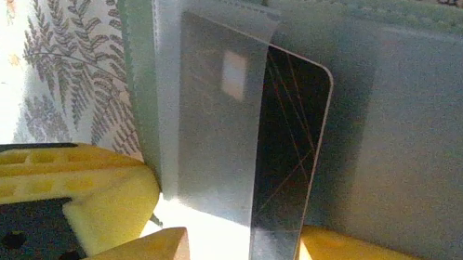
Q: Okay, so there's the credit card @ (x=294, y=124). Is the card holder @ (x=137, y=50) farther from the camera than that, or closer?
A: Farther
Q: Moving the credit card @ (x=294, y=124) horizontally to reach the card holder @ (x=137, y=50): right or left?
A: Left
